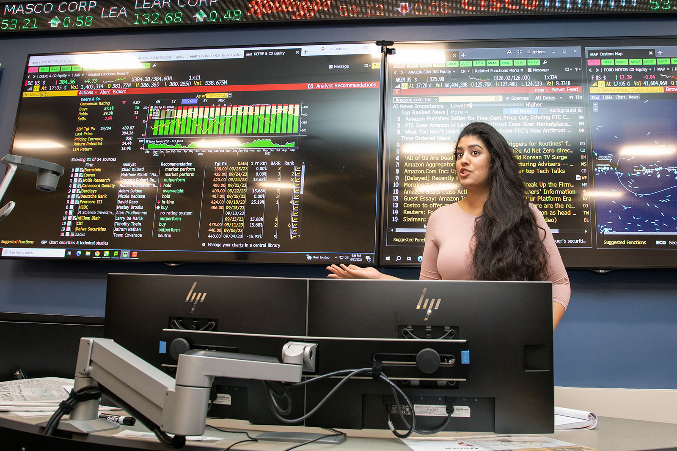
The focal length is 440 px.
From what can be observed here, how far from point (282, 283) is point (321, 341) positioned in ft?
0.50

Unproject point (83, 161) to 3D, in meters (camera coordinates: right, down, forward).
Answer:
(-1.36, -0.34, 2.36)

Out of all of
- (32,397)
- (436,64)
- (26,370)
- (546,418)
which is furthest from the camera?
(436,64)

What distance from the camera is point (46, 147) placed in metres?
2.41

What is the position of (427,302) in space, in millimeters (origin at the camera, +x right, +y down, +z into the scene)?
(172, 149, 848)

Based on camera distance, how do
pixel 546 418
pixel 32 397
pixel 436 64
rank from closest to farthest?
pixel 546 418
pixel 32 397
pixel 436 64

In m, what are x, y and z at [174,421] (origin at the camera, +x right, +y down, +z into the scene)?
(-0.25, 0.30, 0.67)

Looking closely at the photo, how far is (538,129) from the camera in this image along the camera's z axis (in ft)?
6.94

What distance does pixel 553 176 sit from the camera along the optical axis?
206 cm

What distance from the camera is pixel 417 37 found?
242 centimetres

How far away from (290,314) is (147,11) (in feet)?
8.18

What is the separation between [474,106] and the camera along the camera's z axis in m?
2.18

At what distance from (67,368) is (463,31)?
2.53 metres

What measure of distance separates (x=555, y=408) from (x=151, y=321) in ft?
3.21

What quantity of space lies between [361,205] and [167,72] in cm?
133

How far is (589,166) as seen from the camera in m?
2.05

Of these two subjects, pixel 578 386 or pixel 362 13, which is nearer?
pixel 578 386

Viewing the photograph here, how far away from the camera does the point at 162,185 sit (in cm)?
228

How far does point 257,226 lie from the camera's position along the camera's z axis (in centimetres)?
218

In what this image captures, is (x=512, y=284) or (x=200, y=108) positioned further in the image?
(x=200, y=108)

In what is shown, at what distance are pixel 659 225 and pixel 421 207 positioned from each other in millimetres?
1054

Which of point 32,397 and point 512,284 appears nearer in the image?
point 512,284

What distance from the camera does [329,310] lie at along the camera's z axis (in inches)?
34.2
